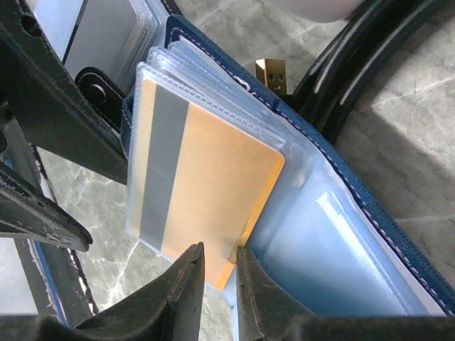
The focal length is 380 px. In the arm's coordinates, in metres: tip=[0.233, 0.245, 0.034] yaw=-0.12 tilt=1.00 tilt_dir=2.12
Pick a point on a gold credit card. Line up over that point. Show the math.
Gold credit card: at (206, 186)
Where the gripper would land: (222, 252)
Error right in the image ≈ 0.004 m
Error up in the image ≈ 0.028 m
Image right, in the arm's axes = (cos(yaw), sin(yaw)) = (cos(-0.12), sin(-0.12)) = (0.993, -0.120)
Image up, in the arm's axes = (-sin(yaw), cos(yaw)) = (0.120, 0.993)
Move = error right * image right + error up * image up = 0.004 * (0.993, -0.120) + 0.028 * (0.120, 0.993) = (0.007, 0.027) m
New position = tip + move = (0.233, 0.245) + (0.007, 0.027) = (0.240, 0.272) m
Distance to move = sqrt(0.007^2 + 0.027^2) = 0.028 m
Lined up already (within 0.02 m)? 0.028 >= 0.02, so no
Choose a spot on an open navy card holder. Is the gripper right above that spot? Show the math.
Open navy card holder: at (345, 268)
Where the gripper would land: (222, 252)
Error right in the image ≈ 0.057 m
Error up in the image ≈ 0.008 m (measured parallel to the ground, though from here the point appears below the landing spot)
Image right, in the arm's axes = (cos(yaw), sin(yaw)) = (cos(-0.12), sin(-0.12)) = (0.993, -0.120)
Image up, in the arm's axes = (-sin(yaw), cos(yaw)) = (0.120, 0.993)
Move = error right * image right + error up * image up = 0.057 * (0.993, -0.120) + 0.008 * (0.120, 0.993) = (0.058, 0.001) m
New position = tip + move = (0.233, 0.245) + (0.058, 0.001) = (0.291, 0.246) m
Distance to move = sqrt(0.058^2 + 0.001^2) = 0.058 m
Lined up (within 0.02 m)? 0.058 >= 0.02, so no
